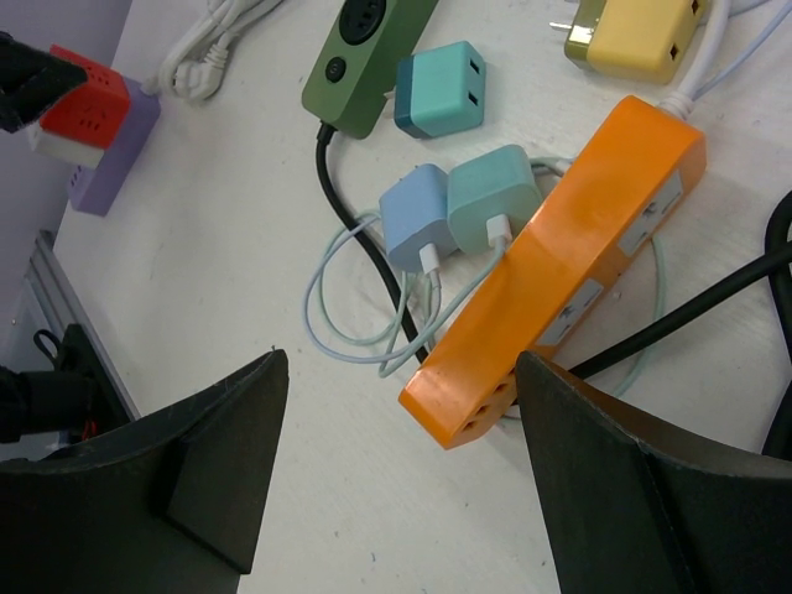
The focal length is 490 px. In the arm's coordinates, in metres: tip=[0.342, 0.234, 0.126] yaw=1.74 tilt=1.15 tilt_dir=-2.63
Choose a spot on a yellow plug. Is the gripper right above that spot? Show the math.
Yellow plug: at (636, 40)
Spot straight below the gripper: (487, 367)
Gap right in the image: about 0.061 m
Gap up in the image: about 0.133 m
Image right, in the arm's axes = (cos(yaw), sin(yaw)) = (cos(1.74), sin(1.74)) = (-0.168, 0.986)
Image up, in the arm's axes = (-sin(yaw), cos(yaw)) = (-0.986, -0.168)
Move = gap right * image right + gap up * image up = 0.061 * (-0.168, 0.986) + 0.133 * (-0.986, -0.168) = (-0.141, 0.038) m
Target = tip + move = (0.342, 0.234) + (-0.141, 0.038) = (0.201, 0.272) m
Distance to move = sqrt((-0.141)^2 + 0.038^2) = 0.146 m
Lined up (within 0.02 m)? 0.146 >= 0.02, so no
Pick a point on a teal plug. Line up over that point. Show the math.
Teal plug: at (493, 185)
Spot straight below the gripper: (487, 367)
Gap right in the image: about 0.001 m
Gap up in the image: about 0.079 m
Image right, in the arm's axes = (cos(yaw), sin(yaw)) = (cos(1.74), sin(1.74)) = (-0.168, 0.986)
Image up, in the arm's axes = (-sin(yaw), cos(yaw)) = (-0.986, -0.168)
Move = gap right * image right + gap up * image up = 0.001 * (-0.168, 0.986) + 0.079 * (-0.986, -0.168) = (-0.078, -0.012) m
Target = tip + move = (0.342, 0.234) + (-0.078, -0.012) = (0.264, 0.222) m
Distance to move = sqrt((-0.078)^2 + (-0.012)^2) = 0.079 m
Lined up before the move (within 0.02 m)? 0.079 >= 0.02, so no
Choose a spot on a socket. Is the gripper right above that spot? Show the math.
Socket: at (375, 34)
Spot straight below the gripper: (487, 367)
Gap right in the image: about -0.072 m
Gap up in the image: about 0.192 m
Image right, in the arm's axes = (cos(yaw), sin(yaw)) = (cos(1.74), sin(1.74)) = (-0.168, 0.986)
Image up, in the arm's axes = (-sin(yaw), cos(yaw)) = (-0.986, -0.168)
Move = gap right * image right + gap up * image up = -0.072 * (-0.168, 0.986) + 0.192 * (-0.986, -0.168) = (-0.177, -0.103) m
Target = tip + move = (0.342, 0.234) + (-0.177, -0.103) = (0.165, 0.131) m
Distance to move = sqrt((-0.177)^2 + (-0.103)^2) = 0.205 m
Lined up (within 0.02 m)? 0.205 >= 0.02, so no
